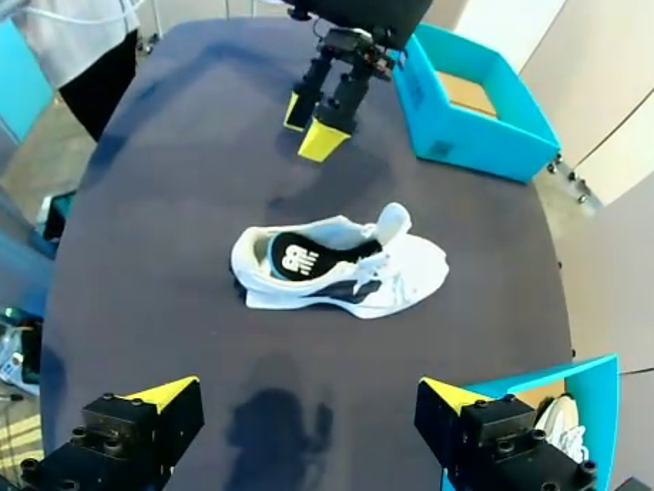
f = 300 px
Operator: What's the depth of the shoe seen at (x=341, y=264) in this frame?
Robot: The shoe seen at (x=341, y=264) sits about 12.4 in away.
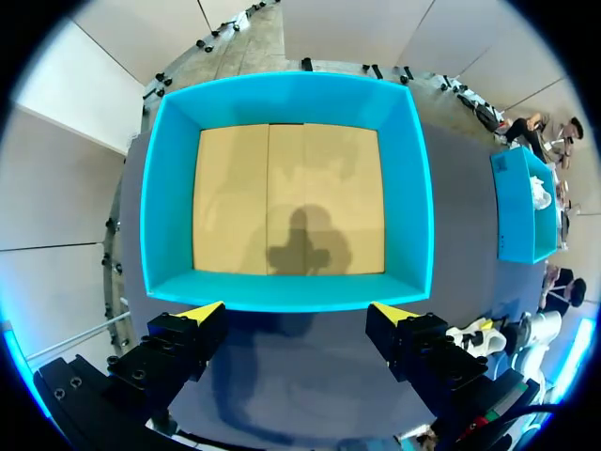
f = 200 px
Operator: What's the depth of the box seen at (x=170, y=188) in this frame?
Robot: The box seen at (x=170, y=188) sits about 10.3 in away.
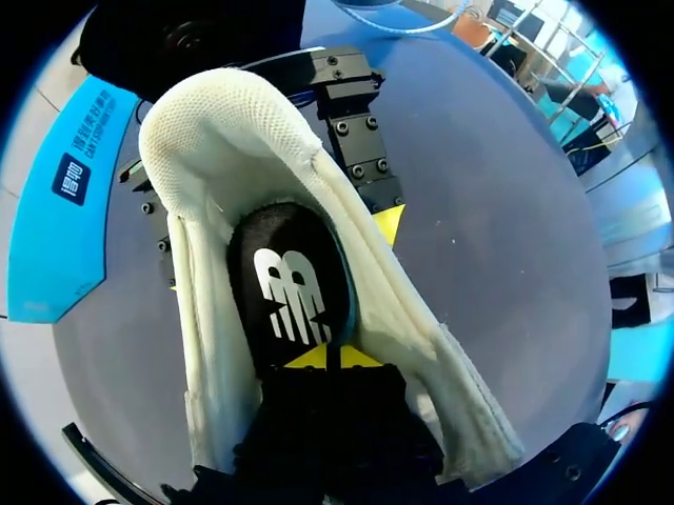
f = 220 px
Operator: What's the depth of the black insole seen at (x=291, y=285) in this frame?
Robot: The black insole seen at (x=291, y=285) sits about 3.6 in away.
